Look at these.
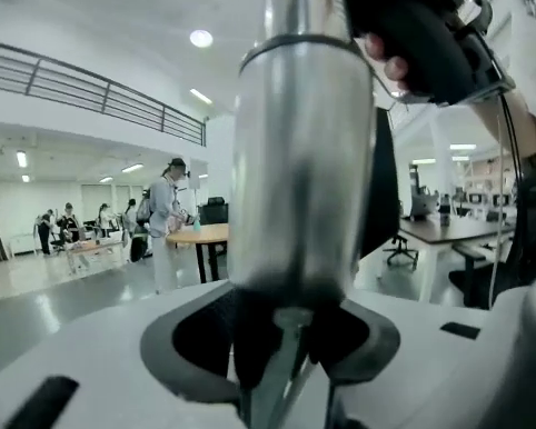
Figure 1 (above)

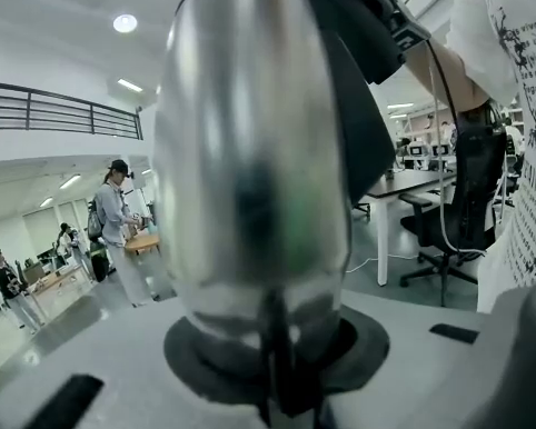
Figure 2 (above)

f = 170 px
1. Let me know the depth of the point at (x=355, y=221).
235 centimeters
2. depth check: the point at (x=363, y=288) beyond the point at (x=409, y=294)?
Yes
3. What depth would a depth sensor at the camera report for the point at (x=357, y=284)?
125 centimeters
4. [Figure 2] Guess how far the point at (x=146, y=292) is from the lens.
150 centimeters
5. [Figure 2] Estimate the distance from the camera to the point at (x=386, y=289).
108 centimeters
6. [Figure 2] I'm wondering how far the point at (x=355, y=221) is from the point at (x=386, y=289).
142 centimeters
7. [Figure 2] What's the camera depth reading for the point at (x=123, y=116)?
326 centimeters
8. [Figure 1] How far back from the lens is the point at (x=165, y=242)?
158 centimeters
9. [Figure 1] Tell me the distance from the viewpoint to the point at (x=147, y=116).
304 centimeters
